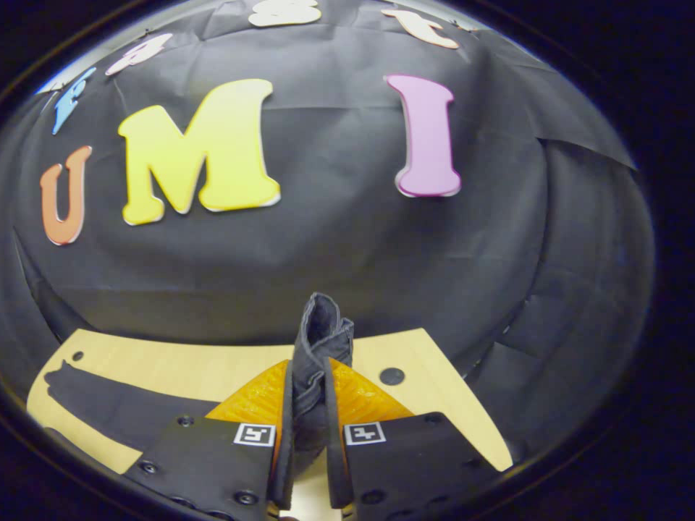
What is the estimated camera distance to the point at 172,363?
367 millimetres

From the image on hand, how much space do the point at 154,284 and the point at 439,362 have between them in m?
0.676

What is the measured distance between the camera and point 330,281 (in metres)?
0.505

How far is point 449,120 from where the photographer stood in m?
0.377

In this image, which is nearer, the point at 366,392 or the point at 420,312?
the point at 366,392

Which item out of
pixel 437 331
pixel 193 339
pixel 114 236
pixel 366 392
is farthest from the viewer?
pixel 437 331

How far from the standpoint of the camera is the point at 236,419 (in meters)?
0.065

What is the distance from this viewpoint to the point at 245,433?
53 millimetres

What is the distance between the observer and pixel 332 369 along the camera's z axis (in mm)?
121

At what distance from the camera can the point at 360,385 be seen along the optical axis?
105mm

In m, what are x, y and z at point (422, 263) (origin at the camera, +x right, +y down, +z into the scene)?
(0.184, 0.006, 0.546)

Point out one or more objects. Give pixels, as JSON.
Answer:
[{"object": "bunched waist", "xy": [320, 330]}, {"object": "legs", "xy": [111, 405]}]

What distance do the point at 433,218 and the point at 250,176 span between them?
0.388 meters

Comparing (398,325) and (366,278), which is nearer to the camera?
(366,278)

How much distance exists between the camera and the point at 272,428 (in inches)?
2.40

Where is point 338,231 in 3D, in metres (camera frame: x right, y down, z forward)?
(-0.017, -0.063, 0.449)

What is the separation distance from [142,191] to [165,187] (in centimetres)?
6.1

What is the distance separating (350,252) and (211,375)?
41.8 centimetres
